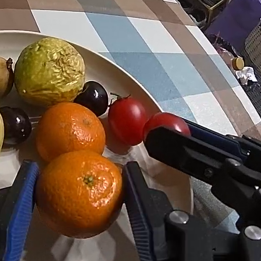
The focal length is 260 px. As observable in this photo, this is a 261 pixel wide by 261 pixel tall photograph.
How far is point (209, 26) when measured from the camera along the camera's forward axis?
140.3cm

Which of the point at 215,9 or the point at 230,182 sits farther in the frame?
the point at 215,9

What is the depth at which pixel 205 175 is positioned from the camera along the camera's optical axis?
0.127 meters

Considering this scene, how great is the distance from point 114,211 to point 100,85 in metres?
0.101

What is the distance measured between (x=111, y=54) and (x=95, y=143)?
0.138 m

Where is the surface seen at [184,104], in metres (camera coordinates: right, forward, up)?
(0.059, 0.274, 0.027)

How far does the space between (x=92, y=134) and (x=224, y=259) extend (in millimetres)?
97

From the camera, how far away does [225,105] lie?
0.324 meters

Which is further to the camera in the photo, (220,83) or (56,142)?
(220,83)

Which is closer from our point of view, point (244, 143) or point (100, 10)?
point (244, 143)

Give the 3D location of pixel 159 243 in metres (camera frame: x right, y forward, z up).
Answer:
(0.011, 0.076, -0.036)

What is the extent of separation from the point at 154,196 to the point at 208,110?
216 mm

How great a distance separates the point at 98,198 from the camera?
0.104m

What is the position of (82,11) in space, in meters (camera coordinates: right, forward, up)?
(-0.052, 0.269, 0.136)

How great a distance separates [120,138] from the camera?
184 millimetres

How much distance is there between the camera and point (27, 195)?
9.5 centimetres

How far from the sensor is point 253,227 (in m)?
0.081

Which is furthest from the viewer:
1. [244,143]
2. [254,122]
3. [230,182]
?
[254,122]

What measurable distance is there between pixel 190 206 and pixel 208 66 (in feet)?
0.816

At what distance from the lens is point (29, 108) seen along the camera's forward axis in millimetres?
162

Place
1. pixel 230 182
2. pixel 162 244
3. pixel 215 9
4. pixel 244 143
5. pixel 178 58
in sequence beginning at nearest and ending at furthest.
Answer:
pixel 162 244, pixel 230 182, pixel 244 143, pixel 178 58, pixel 215 9

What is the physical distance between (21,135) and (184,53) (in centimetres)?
26.7

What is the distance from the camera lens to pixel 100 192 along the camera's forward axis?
4.17 inches
